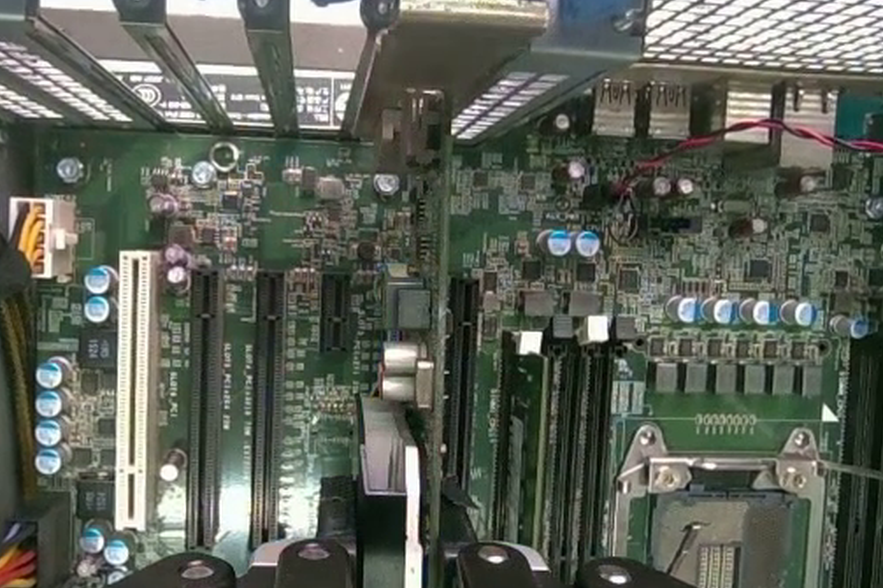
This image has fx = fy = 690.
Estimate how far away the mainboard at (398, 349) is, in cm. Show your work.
Actual size ≈ 27.4 cm
Opposite edges: (37, 328), (850, 377)
Apparent size = √((850 − 37)² + (377 − 328)²) = 814 px
Distance from the camera = focal length × actual size / apparent size = 690 × 27.4 / 814 = 23.2 cm
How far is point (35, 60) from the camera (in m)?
0.14
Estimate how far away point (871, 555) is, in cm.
24.0
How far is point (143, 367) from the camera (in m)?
0.21
